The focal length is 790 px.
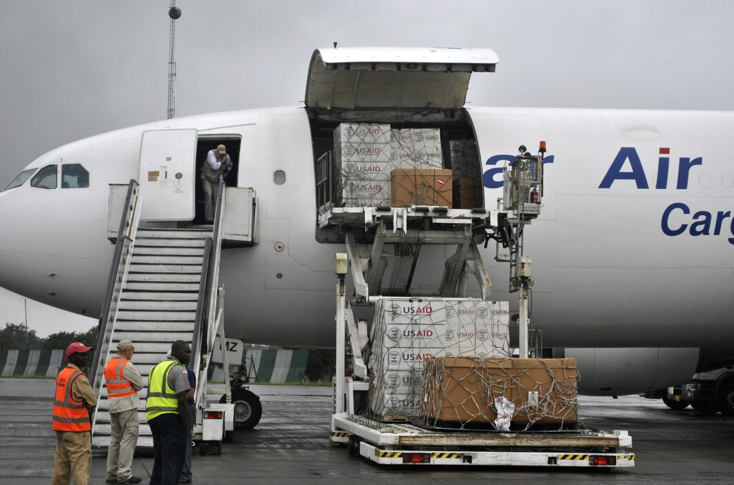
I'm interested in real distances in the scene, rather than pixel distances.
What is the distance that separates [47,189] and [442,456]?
8.31 m

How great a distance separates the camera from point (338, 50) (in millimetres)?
12984

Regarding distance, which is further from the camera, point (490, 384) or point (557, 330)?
point (557, 330)

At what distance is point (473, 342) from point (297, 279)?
3.37 meters

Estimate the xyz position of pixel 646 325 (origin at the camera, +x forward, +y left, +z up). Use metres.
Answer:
(14.55, -5.18, -1.54)

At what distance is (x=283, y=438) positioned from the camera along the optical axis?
14336mm

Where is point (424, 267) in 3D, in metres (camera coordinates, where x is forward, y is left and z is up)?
(13.70, -0.99, -0.44)

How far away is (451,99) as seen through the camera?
47.3ft

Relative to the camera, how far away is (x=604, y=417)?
23328 mm

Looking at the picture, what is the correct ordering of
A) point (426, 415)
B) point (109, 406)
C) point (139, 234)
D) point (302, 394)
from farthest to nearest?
1. point (302, 394)
2. point (139, 234)
3. point (426, 415)
4. point (109, 406)

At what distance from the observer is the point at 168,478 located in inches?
288

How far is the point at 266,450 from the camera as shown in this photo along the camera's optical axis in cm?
1230

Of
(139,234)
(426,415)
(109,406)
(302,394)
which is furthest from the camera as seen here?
(302,394)

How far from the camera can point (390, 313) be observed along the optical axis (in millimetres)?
11781

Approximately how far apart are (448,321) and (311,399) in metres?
17.7

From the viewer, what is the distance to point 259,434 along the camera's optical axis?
14766 mm

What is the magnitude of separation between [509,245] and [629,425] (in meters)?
9.44

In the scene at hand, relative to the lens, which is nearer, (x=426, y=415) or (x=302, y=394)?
(x=426, y=415)

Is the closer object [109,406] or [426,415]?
[109,406]

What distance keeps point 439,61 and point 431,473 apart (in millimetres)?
6508

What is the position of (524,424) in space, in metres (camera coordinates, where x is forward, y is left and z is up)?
(10.92, -2.18, -2.53)

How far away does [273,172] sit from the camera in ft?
45.0

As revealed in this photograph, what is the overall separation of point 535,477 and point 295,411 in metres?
12.8
